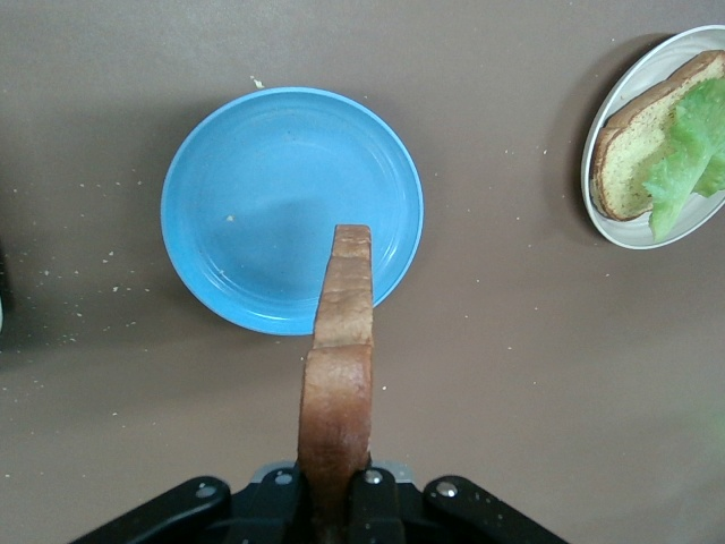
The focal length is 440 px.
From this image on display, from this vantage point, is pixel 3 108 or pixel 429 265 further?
pixel 429 265

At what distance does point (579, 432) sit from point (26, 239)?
0.645m

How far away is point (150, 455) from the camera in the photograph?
423mm

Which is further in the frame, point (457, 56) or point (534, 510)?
point (534, 510)

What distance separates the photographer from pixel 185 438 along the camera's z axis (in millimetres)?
426

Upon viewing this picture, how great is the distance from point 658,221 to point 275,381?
37.6 cm

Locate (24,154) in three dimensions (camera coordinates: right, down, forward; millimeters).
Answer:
(-229, -82, 291)

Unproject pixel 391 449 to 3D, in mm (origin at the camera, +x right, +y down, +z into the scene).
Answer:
(29, 200, 508)

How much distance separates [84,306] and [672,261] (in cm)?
59.3

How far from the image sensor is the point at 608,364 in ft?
1.783

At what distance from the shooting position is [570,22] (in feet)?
1.138

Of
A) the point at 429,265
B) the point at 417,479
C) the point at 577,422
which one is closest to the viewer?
the point at 429,265

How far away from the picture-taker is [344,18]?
0.305 metres

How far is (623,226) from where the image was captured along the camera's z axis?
1.434 ft

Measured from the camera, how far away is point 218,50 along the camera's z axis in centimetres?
29.4

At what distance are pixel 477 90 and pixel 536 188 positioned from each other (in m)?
0.111

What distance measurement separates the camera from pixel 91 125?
29.3 centimetres

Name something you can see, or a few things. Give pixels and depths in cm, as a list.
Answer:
- held slice (337, 363): 12.5 cm
